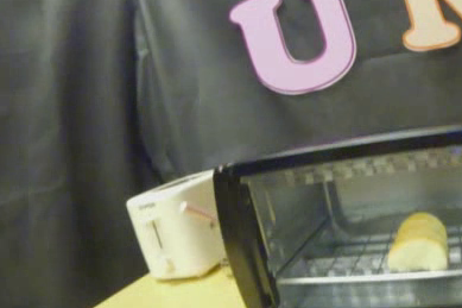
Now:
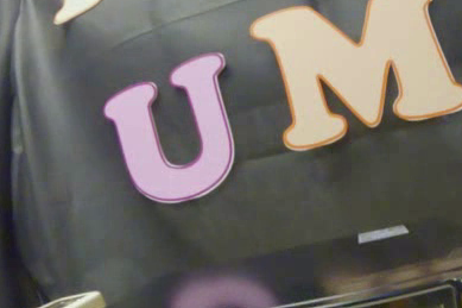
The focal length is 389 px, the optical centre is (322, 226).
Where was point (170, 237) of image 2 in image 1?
[290, 124]
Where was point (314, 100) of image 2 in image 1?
[430, 10]
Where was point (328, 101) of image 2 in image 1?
[443, 12]
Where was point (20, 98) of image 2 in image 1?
[143, 9]
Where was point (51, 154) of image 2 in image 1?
[175, 56]
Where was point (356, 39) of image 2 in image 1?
out of view
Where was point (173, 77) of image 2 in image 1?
out of view
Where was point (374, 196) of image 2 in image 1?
out of view
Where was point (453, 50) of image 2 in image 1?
out of view
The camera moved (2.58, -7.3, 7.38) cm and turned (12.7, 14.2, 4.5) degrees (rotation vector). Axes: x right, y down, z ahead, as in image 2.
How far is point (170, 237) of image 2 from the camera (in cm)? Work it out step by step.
Match in image 1: (290, 124)
Lens distortion: too large to triangulate
Depth by eye ~ 73.3 cm
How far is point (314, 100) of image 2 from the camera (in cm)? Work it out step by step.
Match in image 1: (430, 10)
Lens distortion: too large to triangulate
Depth by eye ~ 64.8 cm
